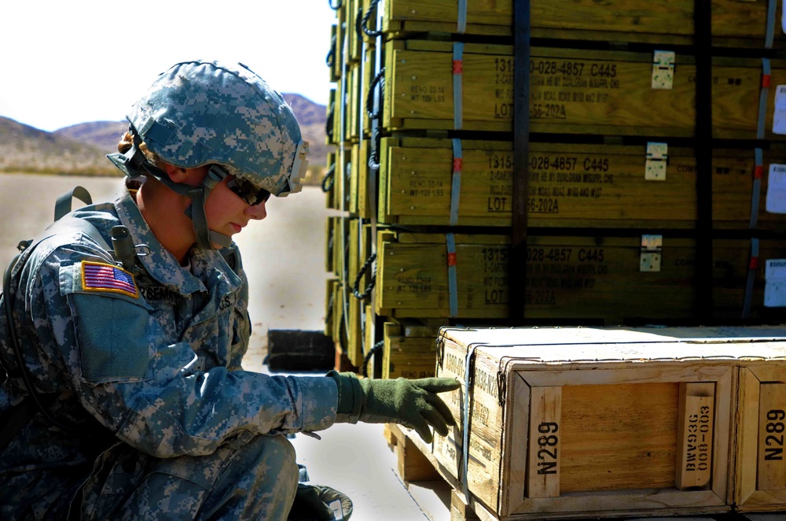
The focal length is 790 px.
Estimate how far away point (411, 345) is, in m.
3.998
